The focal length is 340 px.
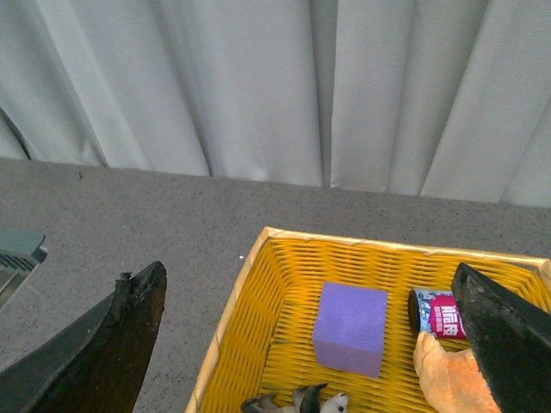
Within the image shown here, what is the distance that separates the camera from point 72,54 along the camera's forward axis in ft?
1.480

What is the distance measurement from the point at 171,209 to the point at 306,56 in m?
0.284

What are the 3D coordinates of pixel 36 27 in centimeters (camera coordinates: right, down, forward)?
(-31.9, -24.7, 45.5)

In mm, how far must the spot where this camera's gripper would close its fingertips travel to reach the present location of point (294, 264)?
282

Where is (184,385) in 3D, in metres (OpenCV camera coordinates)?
(-0.088, 0.168, 0.331)

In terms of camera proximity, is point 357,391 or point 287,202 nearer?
point 357,391

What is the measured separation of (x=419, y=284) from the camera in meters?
0.349

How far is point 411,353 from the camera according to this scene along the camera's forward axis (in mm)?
321

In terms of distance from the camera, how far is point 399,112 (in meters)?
0.390

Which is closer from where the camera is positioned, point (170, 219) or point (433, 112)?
point (433, 112)

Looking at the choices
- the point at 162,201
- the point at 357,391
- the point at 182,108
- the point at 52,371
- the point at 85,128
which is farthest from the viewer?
the point at 85,128

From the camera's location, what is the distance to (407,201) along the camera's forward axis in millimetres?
461

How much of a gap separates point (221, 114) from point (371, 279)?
292 mm

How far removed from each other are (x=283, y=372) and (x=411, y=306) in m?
0.135

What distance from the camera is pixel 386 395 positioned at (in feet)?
0.981

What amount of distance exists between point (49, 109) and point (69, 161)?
0.353 ft

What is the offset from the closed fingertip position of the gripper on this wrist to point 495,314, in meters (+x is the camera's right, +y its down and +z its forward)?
(0.043, 0.007, -0.019)

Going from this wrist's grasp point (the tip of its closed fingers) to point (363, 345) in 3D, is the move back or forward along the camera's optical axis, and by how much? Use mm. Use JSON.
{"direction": "forward", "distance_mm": 169}

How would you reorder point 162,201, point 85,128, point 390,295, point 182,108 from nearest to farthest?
point 390,295
point 182,108
point 162,201
point 85,128

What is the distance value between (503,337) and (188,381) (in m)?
0.318

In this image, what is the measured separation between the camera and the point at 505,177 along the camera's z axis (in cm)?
41.2

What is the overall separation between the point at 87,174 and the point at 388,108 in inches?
19.83

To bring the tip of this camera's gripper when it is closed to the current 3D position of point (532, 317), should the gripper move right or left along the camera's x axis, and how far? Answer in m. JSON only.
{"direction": "right", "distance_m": 0.047}

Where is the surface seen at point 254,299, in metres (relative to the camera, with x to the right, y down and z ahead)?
(-0.021, 0.087, 0.340)

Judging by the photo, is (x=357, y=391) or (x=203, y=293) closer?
(x=357, y=391)

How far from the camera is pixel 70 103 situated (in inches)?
21.18

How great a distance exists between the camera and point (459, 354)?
10.74 inches
